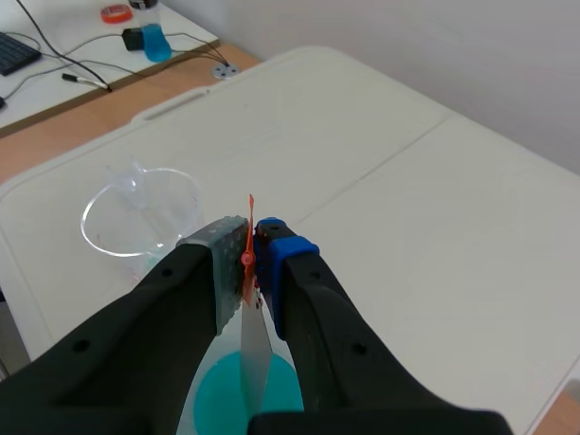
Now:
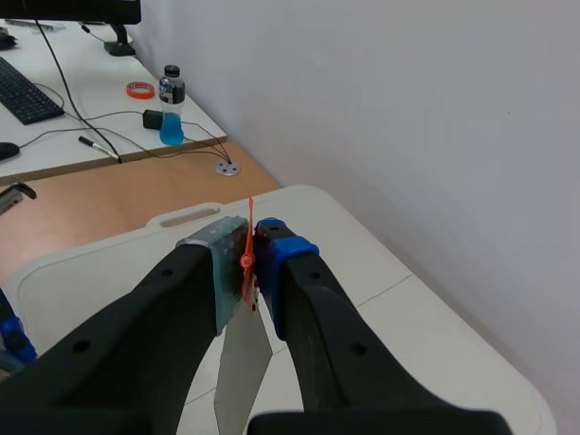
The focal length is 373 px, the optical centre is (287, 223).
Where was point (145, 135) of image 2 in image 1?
[130, 57]
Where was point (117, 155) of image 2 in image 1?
[105, 85]
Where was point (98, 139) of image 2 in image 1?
[81, 73]
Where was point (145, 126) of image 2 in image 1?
[128, 48]
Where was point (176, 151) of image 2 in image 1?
[167, 65]
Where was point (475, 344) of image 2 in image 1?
[548, 174]
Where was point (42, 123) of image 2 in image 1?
[21, 70]
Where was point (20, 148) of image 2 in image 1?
[5, 99]
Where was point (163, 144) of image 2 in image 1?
[151, 62]
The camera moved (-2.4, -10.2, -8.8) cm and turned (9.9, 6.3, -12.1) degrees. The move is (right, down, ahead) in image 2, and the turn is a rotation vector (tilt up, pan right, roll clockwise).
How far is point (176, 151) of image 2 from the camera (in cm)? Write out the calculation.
Same point in image 1: (167, 65)
Lens distortion: small
Corrected for the turn = (167, 65) rotated by (-9.9, -6.3, 12.1) degrees = (158, 107)
Shift in y = 107 - 151 = -44 px
Pixels from centre = 107 - 223 = -116 px
Depth = (focal length * move down - pixels from centre * move ahead) / shift = (373 * (-10.2) - (-116) * (-8.8)) / (-44) = (-3804.6 - 1020.8) / (-44) = -4825.4 / (-44) = 109.7 cm
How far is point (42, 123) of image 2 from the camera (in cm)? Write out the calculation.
Same point in image 1: (21, 70)
Lens distortion: too large to triangulate
Depth by eye ~ 103.1 cm
